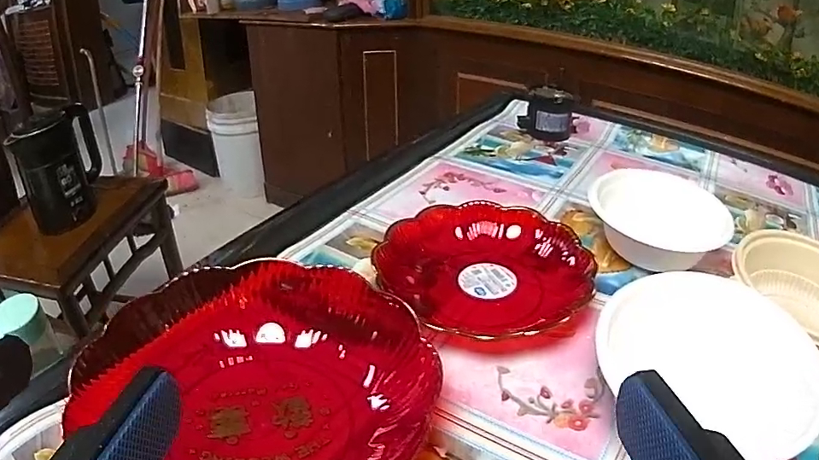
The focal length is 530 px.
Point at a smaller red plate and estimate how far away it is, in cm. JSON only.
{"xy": [487, 265], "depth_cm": 40.7}
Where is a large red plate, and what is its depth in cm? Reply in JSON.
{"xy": [250, 391], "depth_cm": 30.1}
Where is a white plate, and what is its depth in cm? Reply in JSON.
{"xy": [716, 365], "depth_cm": 29.8}
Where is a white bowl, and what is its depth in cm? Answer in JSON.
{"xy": [661, 219], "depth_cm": 44.0}
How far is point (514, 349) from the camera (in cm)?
33.3
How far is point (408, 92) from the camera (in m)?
1.599
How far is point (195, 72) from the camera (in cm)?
202.9
